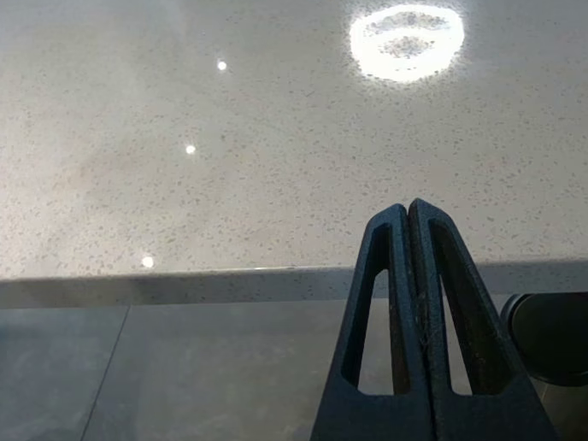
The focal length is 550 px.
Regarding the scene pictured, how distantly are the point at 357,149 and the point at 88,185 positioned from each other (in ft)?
0.730

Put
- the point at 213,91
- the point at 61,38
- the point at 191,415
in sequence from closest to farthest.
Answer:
the point at 213,91 → the point at 61,38 → the point at 191,415

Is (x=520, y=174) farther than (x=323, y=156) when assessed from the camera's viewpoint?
No

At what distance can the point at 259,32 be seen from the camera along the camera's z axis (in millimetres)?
607

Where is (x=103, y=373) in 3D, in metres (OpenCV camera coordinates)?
(-0.431, 0.355, 1.310)

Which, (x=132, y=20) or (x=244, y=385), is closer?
(x=132, y=20)

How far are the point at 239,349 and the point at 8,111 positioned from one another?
2.717 ft

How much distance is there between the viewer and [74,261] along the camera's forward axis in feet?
1.367

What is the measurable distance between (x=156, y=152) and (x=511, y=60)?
0.329m

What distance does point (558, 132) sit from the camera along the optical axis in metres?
0.416

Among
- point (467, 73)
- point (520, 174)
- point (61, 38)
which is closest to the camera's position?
point (520, 174)

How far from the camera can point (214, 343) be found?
1305 millimetres

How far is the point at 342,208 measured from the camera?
403 millimetres

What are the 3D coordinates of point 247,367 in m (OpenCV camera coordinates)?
(-0.101, 0.333, 1.249)

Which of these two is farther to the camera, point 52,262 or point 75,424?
point 75,424

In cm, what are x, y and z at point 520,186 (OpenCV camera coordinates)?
(16.6, -2.5, 38.5)

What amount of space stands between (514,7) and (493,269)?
13.54 inches

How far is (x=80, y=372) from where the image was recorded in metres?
1.326

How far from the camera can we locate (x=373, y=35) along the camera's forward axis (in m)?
0.564

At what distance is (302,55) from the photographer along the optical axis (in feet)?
1.829

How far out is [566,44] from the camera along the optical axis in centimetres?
49.7

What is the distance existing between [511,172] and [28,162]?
1.338 ft

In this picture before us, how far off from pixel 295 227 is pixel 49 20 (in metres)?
0.488
